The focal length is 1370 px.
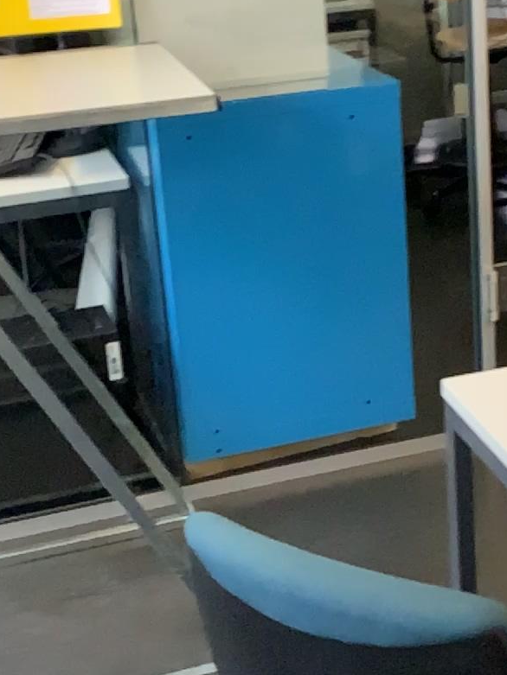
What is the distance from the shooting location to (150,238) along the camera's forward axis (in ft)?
10.0

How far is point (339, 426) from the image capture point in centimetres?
338

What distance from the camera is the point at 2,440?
3.20 meters

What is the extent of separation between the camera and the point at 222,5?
293cm

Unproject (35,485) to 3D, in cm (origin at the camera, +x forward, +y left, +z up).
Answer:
(321, 49, -33)

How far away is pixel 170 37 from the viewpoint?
2.93 m

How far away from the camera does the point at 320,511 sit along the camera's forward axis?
317cm

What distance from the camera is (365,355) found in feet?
11.0

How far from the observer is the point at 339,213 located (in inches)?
125

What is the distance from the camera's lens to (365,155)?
3.16 meters
